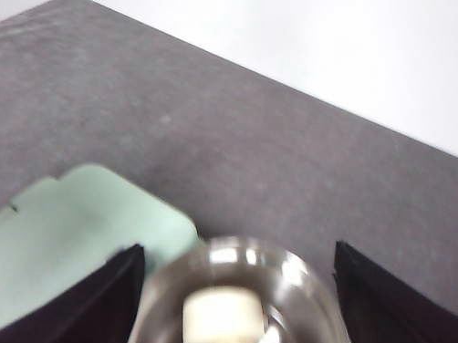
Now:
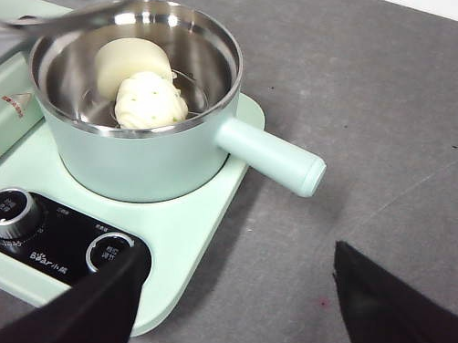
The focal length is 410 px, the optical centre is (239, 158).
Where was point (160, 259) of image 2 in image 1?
out of view
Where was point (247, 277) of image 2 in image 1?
out of view
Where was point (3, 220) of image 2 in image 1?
out of view
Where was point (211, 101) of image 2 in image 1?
out of view
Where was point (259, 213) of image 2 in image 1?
out of view
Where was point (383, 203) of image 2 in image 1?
out of view
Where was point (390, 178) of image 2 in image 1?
out of view
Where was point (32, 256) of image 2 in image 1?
out of view
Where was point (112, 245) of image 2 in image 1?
out of view
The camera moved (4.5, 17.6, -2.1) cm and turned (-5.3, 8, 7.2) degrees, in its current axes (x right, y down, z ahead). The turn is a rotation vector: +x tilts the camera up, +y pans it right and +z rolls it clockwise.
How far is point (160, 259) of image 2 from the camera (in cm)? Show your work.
Match in image 1: out of view, so can't triangulate
Estimated depth ≈ 30.2 cm
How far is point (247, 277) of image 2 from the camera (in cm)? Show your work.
Match in image 1: out of view, so can't triangulate
Estimated depth ≈ 36.0 cm
